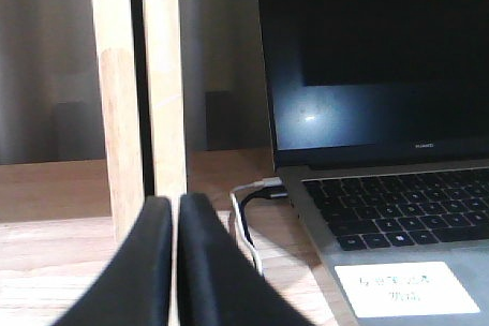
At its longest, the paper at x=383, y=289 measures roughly 7.8 cm.
